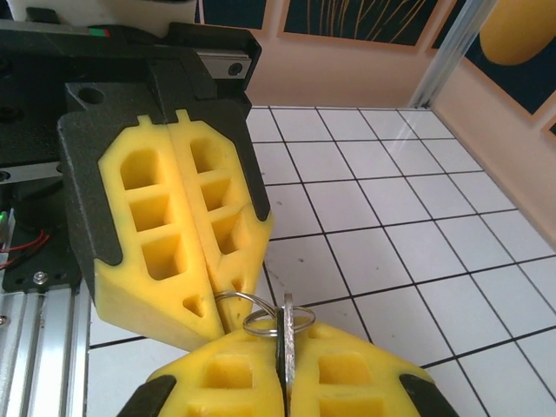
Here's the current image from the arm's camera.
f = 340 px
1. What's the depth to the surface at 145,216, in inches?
That's 3.5 in.
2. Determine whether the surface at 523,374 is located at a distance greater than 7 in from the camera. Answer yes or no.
Yes
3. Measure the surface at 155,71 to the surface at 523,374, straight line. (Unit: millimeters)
The distance is about 521 mm.
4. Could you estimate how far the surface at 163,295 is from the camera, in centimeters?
I'd say 8.3 cm.
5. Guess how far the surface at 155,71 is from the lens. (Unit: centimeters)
About 9.7 cm from the camera.
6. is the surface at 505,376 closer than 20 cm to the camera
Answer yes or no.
No
